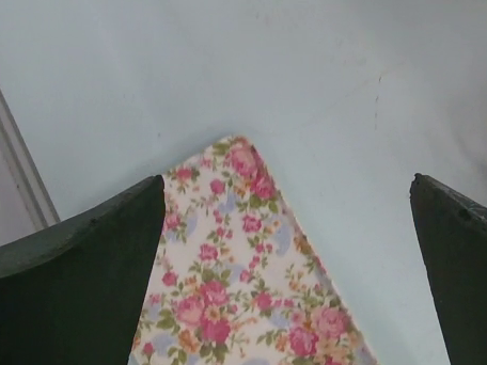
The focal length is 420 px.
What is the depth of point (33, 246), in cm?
8.7
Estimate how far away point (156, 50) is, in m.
0.43
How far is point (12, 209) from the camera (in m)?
0.46
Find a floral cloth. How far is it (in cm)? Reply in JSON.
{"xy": [245, 313], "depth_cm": 41.2}
